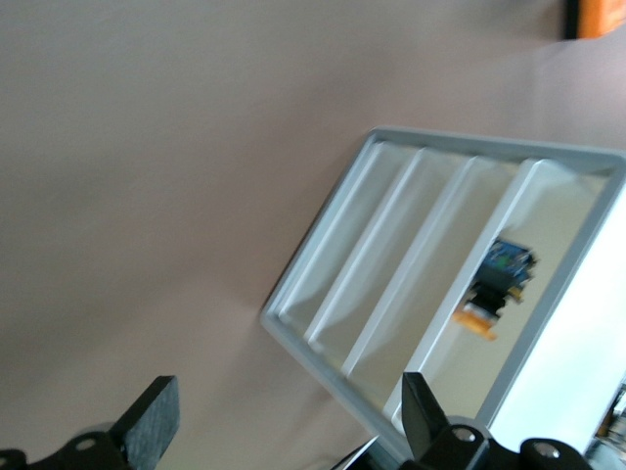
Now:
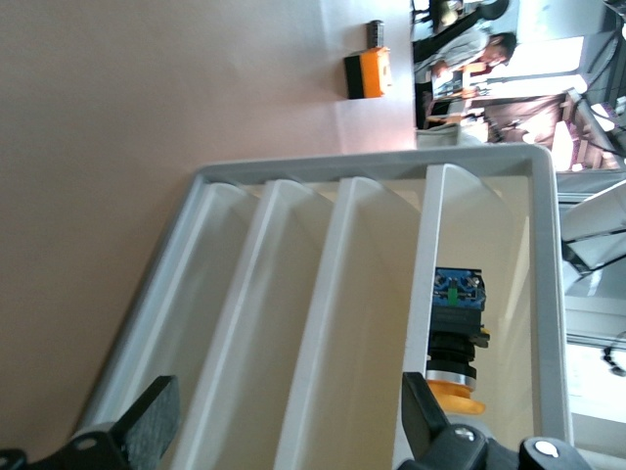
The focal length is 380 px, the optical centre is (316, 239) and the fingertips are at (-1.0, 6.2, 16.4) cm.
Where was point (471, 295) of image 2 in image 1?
[514, 265]
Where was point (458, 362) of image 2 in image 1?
[489, 304]
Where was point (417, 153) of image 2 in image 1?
[523, 146]
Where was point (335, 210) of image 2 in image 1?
[449, 181]
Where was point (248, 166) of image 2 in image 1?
[406, 134]
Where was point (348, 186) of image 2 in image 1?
[464, 165]
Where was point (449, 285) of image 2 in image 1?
[502, 254]
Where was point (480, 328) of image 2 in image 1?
[508, 289]
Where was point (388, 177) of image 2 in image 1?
[502, 159]
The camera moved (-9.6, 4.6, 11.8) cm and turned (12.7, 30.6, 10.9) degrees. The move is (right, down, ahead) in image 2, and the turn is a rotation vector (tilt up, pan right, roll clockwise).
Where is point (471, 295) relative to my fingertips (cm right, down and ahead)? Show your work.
Match in image 1: (514, 265)
Lens distortion: small
Corrected for the turn = (514, 265) rotated by (-12.7, -30.6, -10.9) degrees = (307, 329)
Shift in x = 307 - 471 = -164 px
Pixels from centre = 307 - 316 = -9 px
Depth = (focal length * move right - pixels from centre * move ahead) / shift = (380 * (-9.6) - (-9) * 11.8) / (-164) = (-3648 - (-106.2)) / (-164) = -3541.8 / (-164) = 21.6 cm
Right of the camera = (x - centre x) * depth / focal length = (471 - 316) * 21.6 / 380 = 8.8 cm
Down from the camera = (y - centre y) * depth / focal length = (295 - 239) * 21.6 / 380 = 3.2 cm
From the fingertips = (right, down, depth) - fingertips = (8.8, 3.2, 21.6) - (-1.0, 6.2, 16.4) = (9.8, -3.0, 5.2) cm
Between the fingers? no
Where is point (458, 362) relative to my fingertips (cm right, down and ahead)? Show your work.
Match in image 1: (489, 304)
Lens distortion: small
Corrected for the turn = (489, 304) rotated by (-12.7, -30.6, -10.9) degrees = (296, 372)
Shift in x = 296 - 458 = -162 px
Pixels from centre = 296 - 316 = -20 px
Depth = (focal length * move right - pixels from centre * move ahead) / shift = (380 * (-9.6) - (-20) * 11.8) / (-162) = (-3648 - (-236)) / (-162) = -3412 / (-162) = 21.1 cm
Right of the camera = (x - centre x) * depth / focal length = (458 - 316) * 21.1 / 380 = 7.9 cm
Down from the camera = (y - centre y) * depth / focal length = (362 - 239) * 21.1 / 380 = 6.8 cm
From the fingertips = (right, down, depth) - fingertips = (7.9, 6.8, 21.1) - (-1.0, 6.2, 16.4) = (8.9, 0.6, 4.7) cm
Between the fingers? no
